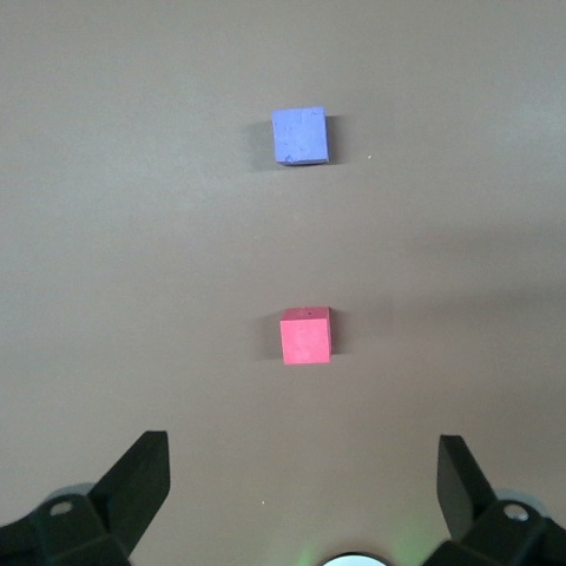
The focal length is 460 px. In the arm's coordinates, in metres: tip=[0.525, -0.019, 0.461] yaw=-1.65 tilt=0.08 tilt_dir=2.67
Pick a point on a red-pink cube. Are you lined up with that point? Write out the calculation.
Red-pink cube: at (305, 336)
Going straight down, the gripper lands at: (335, 279)
Offset right in the image ≈ -0.037 m
Offset up in the image ≈ -0.064 m
Image right, in the arm's axes = (cos(yaw), sin(yaw)) = (cos(-1.65), sin(-1.65)) = (-0.079, -0.997)
Image up, in the arm's axes = (-sin(yaw), cos(yaw)) = (0.997, -0.079)
Move = offset right × image right + offset up × image up = -0.037 × (-0.079, -0.997) + (-0.064) × (0.997, -0.079) = (-0.061, 0.042) m
Target = tip + move = (0.525, -0.019) + (-0.061, 0.042) = (0.464, 0.023) m
Length of the move = √((-0.061)² + 0.042²) = 0.074 m
Lined up (within 0.02 m)? 0.074 ≥ 0.02, so no
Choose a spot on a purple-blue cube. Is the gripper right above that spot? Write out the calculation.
Purple-blue cube: at (301, 136)
Going straight down, the gripper lands at: (335, 279)
Offset right in the image ≈ -0.034 m
Offset up in the image ≈ 0.180 m
Image right, in the arm's axes = (cos(yaw), sin(yaw)) = (cos(-1.65), sin(-1.65)) = (-0.079, -0.997)
Image up, in the arm's axes = (-sin(yaw), cos(yaw)) = (0.997, -0.079)
Move = offset right × image right + offset up × image up = -0.034 × (-0.079, -0.997) + 0.180 × (0.997, -0.079) = (0.182, 0.020) m
Target = tip + move = (0.525, -0.019) + (0.182, 0.020) = (0.707, 0.001) m
Length of the move = √(0.182² + 0.020²) = 0.183 m
Lined up (within 0.02 m)? 0.183 ≥ 0.02, so no
